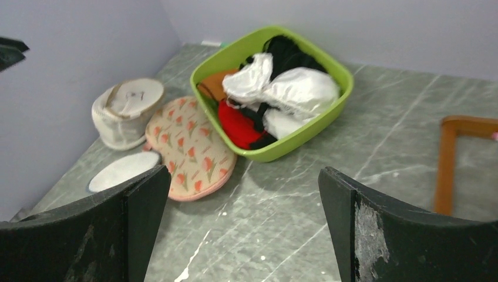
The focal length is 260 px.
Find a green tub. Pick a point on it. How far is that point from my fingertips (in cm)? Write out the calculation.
Where the fingertips would meet: pixel (243, 172), depth ≈ 14.9 cm
Green tub: pixel (231, 56), depth ≈ 68.4 cm
Ahead = object depth − fingertip depth = 68.4 − 14.9 = 53.5 cm
Right of the fingertips ≈ -5.5 cm
Down from the fingertips ≈ -24.3 cm
Straight-line distance = √(ahead² + right² + down²) = √(53.5² + (-5.5)² + (-24.3)²) = 59.0 cm
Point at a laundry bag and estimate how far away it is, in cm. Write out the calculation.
Location: (125, 107)
Edges: (97, 129), (163, 97)
Size in the image = √((163 − 97)² + (129 − 97)²) = 73 px
True size ≈ 18.6 cm
Depth = focal length × true size ÷ size in the image = 260 × 18.6 ÷ 73 = 66.2 cm
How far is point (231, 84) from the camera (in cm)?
59.9
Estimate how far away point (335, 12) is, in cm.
54.4
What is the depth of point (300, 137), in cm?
47.2
